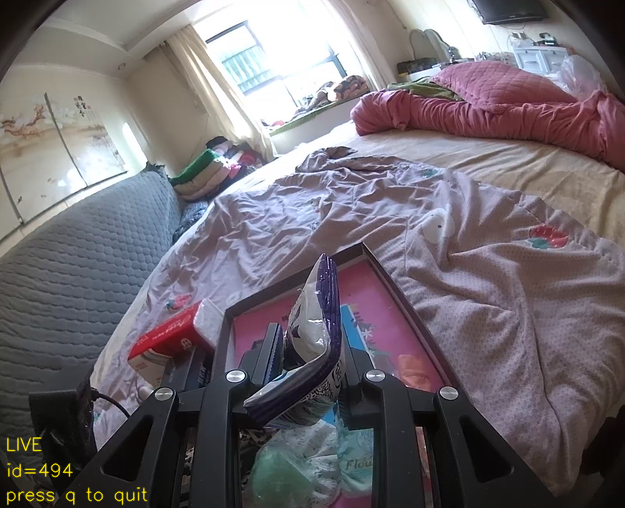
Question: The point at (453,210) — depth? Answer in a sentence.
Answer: The point at (453,210) lies at roughly 28.7 cm from the camera.

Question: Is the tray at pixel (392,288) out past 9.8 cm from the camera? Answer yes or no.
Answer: yes

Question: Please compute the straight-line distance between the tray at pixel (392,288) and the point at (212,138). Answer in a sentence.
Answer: The real-world distance between the tray at pixel (392,288) and the point at (212,138) is approximately 286.8 cm.

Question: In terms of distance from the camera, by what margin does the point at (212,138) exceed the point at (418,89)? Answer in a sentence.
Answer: With the point at (418,89) set to zero depth, the point at (212,138) sits at 164.7 cm.

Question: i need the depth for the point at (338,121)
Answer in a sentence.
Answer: From the lens, the point at (338,121) is about 255.6 cm away.

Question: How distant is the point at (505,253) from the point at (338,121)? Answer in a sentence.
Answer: The distance separating the point at (338,121) and the point at (505,253) is roughly 296.3 cm.

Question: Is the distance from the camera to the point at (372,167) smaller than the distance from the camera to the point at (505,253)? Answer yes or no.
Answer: no

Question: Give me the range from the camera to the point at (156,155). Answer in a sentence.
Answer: By my estimate, the point at (156,155) is 205.7 cm from the camera.

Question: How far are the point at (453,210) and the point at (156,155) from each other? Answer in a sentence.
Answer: Measured point to point, the point at (453,210) and the point at (156,155) are 281.4 cm apart.

